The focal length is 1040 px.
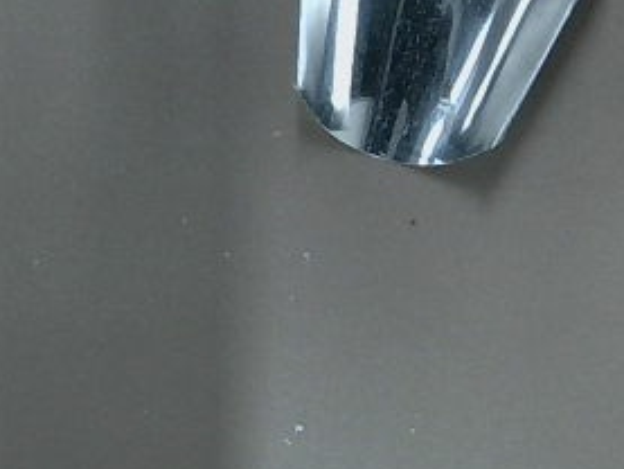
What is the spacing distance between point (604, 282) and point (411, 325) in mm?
66

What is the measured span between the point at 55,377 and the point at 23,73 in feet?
0.35

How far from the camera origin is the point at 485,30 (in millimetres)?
328

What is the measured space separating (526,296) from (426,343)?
37mm

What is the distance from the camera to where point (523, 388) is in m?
0.35

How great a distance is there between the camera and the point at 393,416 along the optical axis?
356mm

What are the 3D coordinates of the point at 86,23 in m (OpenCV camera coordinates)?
(-0.079, -0.073, 0.360)

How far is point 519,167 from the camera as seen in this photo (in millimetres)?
353

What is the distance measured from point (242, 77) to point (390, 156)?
0.06 m

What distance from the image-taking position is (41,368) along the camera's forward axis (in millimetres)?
361

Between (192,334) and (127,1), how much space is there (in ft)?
0.39

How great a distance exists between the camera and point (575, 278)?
35.2 centimetres

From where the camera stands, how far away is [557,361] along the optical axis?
35.3 centimetres

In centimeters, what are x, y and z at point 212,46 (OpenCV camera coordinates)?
(-3.4, -6.5, 35.8)

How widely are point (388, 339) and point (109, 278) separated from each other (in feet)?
0.32

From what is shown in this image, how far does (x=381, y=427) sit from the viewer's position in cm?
35.6

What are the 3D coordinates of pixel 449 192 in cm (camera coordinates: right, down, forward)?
(4.6, -1.4, 35.4)

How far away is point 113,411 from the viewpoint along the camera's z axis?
14.17 inches
